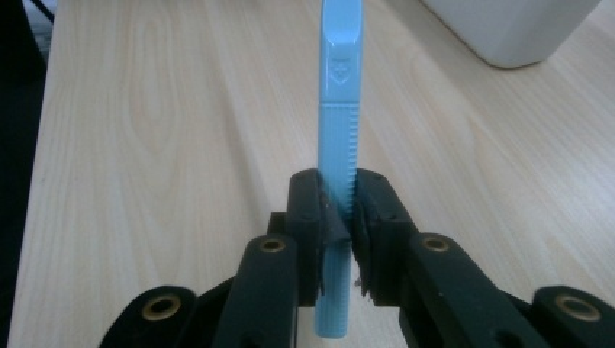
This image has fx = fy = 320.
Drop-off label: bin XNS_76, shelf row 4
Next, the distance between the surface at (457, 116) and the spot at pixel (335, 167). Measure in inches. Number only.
6.4
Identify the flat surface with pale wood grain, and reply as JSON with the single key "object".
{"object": "table"}
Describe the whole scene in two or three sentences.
A black two-fingered gripper holds a slim light blue plastic item with a ridged edge. Beneath it is a pale wood-grain tabletop, and the lower part of a whitish container is visible at the top right. A dark area lies beyond the table's left edge.
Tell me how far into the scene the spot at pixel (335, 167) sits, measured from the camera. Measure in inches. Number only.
3.4
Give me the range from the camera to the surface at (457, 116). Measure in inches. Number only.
8.3
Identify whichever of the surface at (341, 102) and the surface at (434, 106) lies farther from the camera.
surface at (434, 106)
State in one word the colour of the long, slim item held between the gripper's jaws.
Blue
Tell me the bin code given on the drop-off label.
XNS_76
